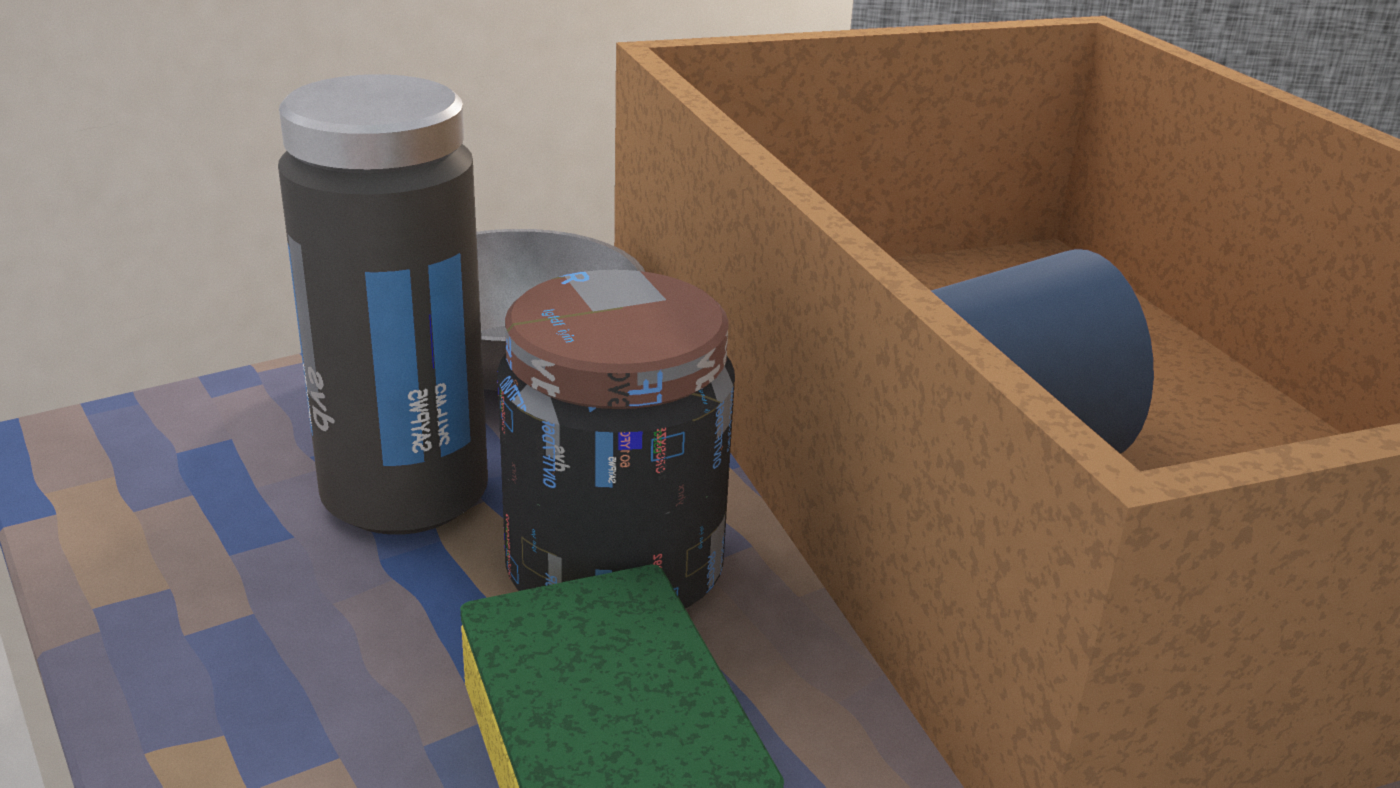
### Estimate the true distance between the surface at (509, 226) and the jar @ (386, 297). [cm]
62.4

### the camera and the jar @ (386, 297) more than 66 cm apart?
no

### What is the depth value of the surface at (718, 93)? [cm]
60.4

